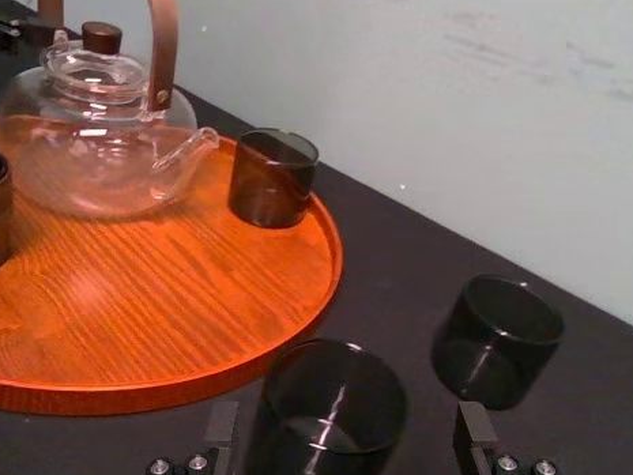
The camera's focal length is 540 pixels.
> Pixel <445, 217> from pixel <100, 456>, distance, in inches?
15.7 inches
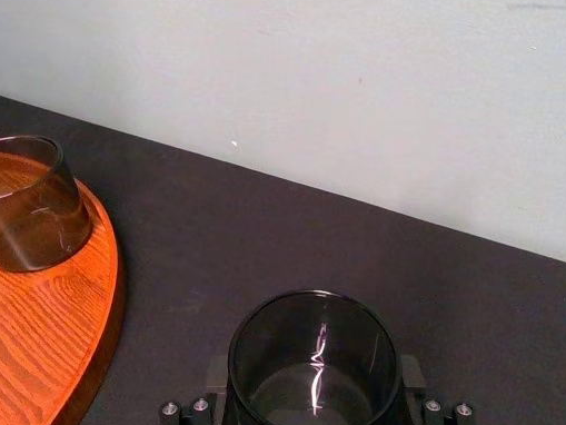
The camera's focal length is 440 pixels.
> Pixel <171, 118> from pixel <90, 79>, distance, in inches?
3.7 inches
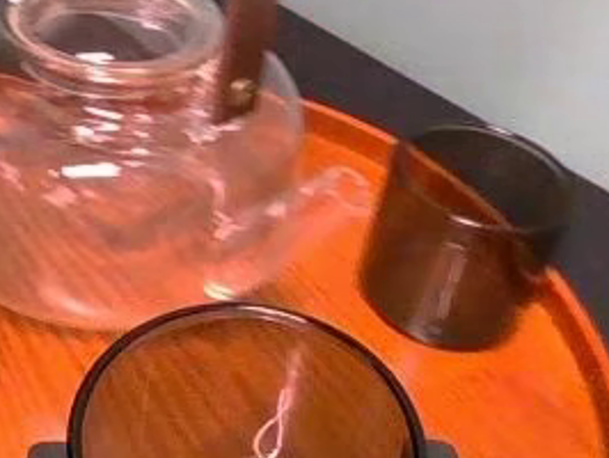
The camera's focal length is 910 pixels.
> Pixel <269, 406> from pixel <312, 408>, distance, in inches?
0.4 inches
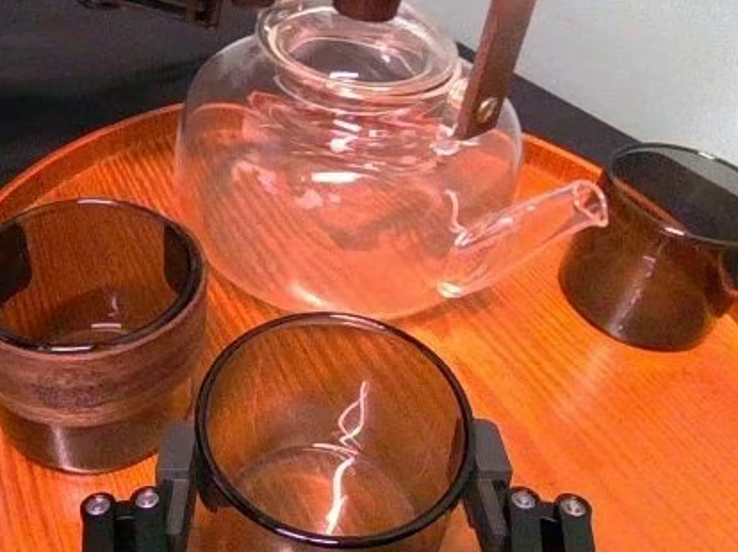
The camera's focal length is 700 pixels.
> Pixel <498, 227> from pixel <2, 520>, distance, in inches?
7.2 inches
